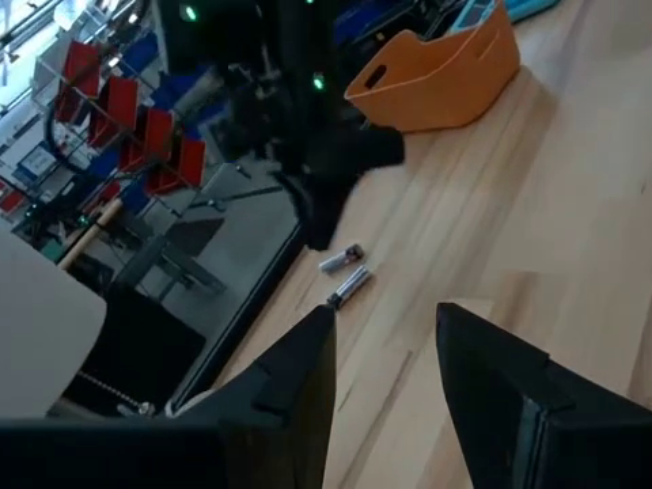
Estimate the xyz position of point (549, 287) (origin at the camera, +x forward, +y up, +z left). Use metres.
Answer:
(0.283, -0.028, -0.147)

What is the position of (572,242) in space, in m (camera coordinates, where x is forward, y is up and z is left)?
(0.293, 0.001, -0.168)

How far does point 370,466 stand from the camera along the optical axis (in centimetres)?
28.6

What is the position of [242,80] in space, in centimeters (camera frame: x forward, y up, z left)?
(31.2, 11.5, 5.9)

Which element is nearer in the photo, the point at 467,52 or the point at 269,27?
the point at 269,27

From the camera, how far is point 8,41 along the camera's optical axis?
413.2 centimetres

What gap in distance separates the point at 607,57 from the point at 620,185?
6.96 inches

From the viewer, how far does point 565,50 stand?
453 mm

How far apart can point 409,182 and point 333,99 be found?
18.6 cm

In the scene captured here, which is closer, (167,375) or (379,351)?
(379,351)

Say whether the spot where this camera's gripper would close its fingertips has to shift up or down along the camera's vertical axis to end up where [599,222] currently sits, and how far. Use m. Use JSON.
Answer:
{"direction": "up", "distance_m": 0.035}

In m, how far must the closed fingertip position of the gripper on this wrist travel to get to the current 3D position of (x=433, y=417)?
0.200

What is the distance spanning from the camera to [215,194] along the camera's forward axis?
405.6cm

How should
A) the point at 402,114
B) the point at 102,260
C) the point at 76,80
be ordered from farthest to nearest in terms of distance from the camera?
the point at 76,80 → the point at 102,260 → the point at 402,114

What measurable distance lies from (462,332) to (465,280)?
26.5cm

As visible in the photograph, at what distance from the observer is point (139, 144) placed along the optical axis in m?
3.548

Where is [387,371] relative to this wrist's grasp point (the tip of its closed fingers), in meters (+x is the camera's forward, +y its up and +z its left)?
(0.221, -0.076, -0.033)

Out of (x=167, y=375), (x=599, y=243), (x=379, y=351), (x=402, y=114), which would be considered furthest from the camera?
(x=167, y=375)

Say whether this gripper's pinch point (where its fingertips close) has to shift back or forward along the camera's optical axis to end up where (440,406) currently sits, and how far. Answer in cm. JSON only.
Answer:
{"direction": "forward", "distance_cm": 17.1}

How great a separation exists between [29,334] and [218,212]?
3808 mm

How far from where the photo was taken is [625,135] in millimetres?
324

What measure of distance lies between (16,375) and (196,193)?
13.047ft

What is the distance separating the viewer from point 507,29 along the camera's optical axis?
468 mm

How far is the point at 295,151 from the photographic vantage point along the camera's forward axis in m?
0.338

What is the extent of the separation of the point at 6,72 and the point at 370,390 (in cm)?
510.4

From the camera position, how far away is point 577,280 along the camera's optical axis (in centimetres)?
27.3

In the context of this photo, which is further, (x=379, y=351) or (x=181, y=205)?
(x=181, y=205)
